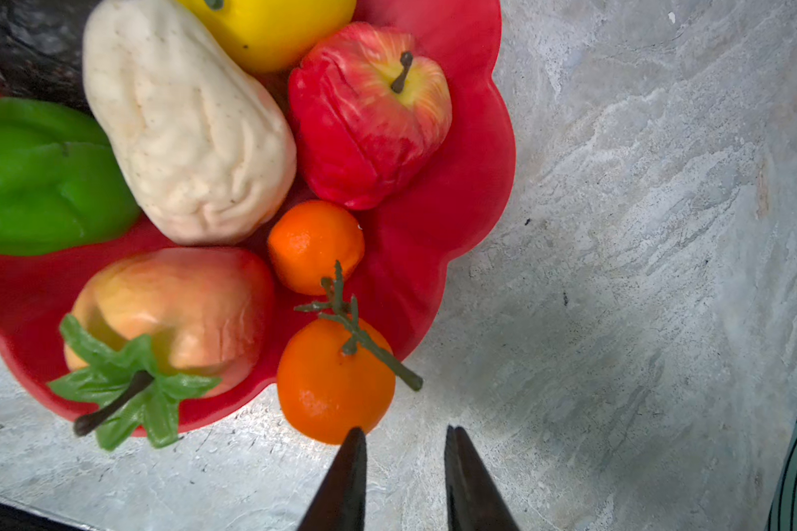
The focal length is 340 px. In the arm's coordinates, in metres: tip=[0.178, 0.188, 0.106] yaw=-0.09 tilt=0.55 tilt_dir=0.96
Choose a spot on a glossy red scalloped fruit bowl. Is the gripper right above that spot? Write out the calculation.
Glossy red scalloped fruit bowl: at (5, 298)
Where the gripper would land: (379, 406)
Gap right in the image: about -0.123 m
Gap up in the image: about 0.037 m
Image right, in the arm's axes = (cos(yaw), sin(yaw)) = (cos(-0.09), sin(-0.09)) = (0.996, -0.090)
Image up, in the arm's axes = (-sin(yaw), cos(yaw)) = (0.090, 0.996)
Move = gap right * image right + gap up * image up = -0.123 * (0.996, -0.090) + 0.037 * (0.090, 0.996) = (-0.119, 0.048) m
Goal = tip + move = (0.178, 0.188) + (-0.119, 0.048) = (0.059, 0.236) m
Length of the move = sqrt((-0.119)^2 + 0.048^2) = 0.128 m
Lined up (within 0.02 m)? 0.128 >= 0.02, so no
